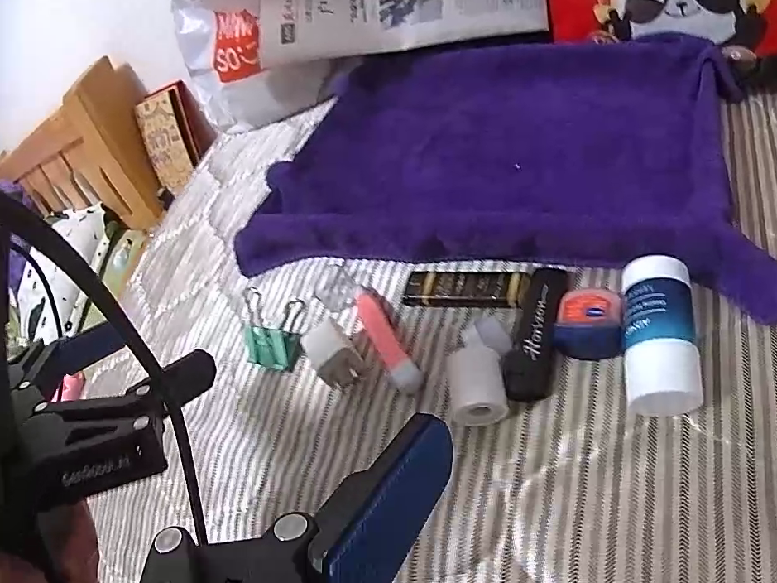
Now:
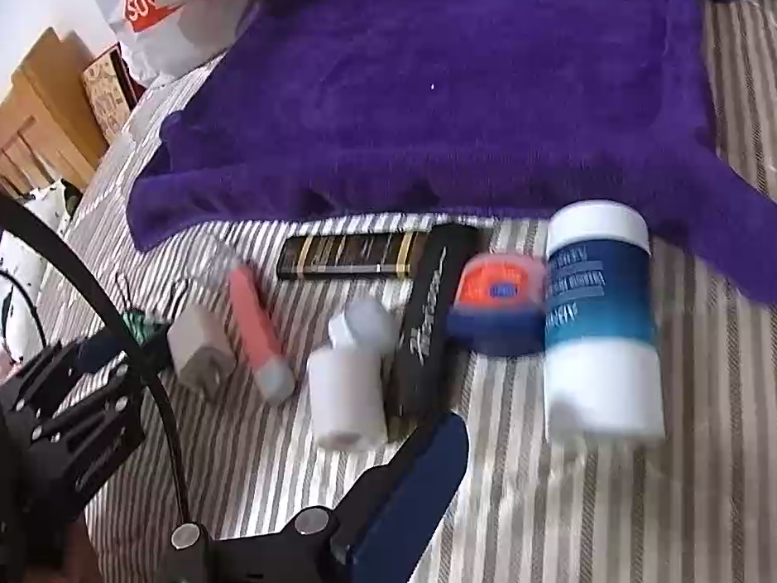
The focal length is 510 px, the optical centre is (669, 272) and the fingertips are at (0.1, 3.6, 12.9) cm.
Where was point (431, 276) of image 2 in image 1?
[536, 303]
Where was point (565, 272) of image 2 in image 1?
[637, 301]
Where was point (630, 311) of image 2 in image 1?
[681, 323]
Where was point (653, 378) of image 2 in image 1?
[696, 364]
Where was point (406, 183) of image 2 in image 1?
[516, 238]
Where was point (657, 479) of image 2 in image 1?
[697, 434]
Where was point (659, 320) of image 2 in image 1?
[698, 334]
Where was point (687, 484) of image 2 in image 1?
[717, 438]
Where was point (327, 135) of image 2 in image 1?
[427, 194]
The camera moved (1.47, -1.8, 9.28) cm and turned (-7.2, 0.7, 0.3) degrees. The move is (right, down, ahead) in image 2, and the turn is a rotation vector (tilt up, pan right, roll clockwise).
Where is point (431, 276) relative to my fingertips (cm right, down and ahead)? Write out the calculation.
In image 1: (536, 303)
Lens distortion: too large to triangulate
Depth ≈ 17.9 cm
Right of the camera ≈ -9.1 cm
Down from the camera ≈ 0.1 cm
Offset = (right, down, depth) - fingertips = (-9.1, 0.1, 17.9) - (0.1, 3.6, 12.9) = (-9.2, -3.5, 5.0) cm
Would the fingertips close on that exact spot? no
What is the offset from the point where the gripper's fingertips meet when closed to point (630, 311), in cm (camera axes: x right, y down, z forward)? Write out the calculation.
In image 1: (681, 323)
Lens distortion: small
Corrected for the turn = (681, 323) rotated by (7.2, -0.7, -0.3) degrees = (675, 259)
Parallax in y = 259 - 311 = -52 px
Pixels from centre = 259 - 272 = -13 px
Depth = (focal length · move down - pixels from centre · move ahead) / parallax = (510 · (-1.8) - (-13) · 9.28) / (-52) = (-918 - (-120.64)) / (-52) = -797.36 / (-52) = 15.3 cm
Right of the camera = (x - centre x) · depth / focal length = (630 - 669) · 15.3 / 510 = -1.2 cm
Down from the camera = (y - centre y) · depth / focal length = (311 - 272) · 15.3 / 510 = 1.2 cm
Offset = (right, down, depth) - fingertips = (-1.2, 1.2, 15.3) - (0.1, 3.6, 12.9) = (-1.3, -2.4, 2.4) cm
Would the fingertips close on that exact spot? no
